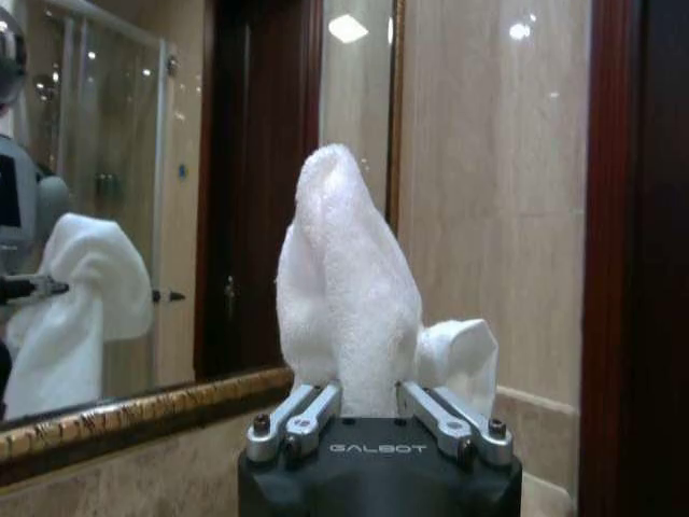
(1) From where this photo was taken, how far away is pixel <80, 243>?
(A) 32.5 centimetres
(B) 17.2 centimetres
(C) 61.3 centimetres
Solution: (C) 61.3 centimetres
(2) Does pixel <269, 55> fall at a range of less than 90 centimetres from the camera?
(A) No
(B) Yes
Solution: (A) No
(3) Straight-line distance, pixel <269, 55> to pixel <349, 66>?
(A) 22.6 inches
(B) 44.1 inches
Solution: (A) 22.6 inches
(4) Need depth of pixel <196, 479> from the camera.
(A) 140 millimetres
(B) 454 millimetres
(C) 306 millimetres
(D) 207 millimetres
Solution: (B) 454 millimetres
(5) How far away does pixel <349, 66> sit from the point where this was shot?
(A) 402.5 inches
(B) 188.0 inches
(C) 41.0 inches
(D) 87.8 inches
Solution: (C) 41.0 inches
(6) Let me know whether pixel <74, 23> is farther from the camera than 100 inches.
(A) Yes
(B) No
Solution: (B) No
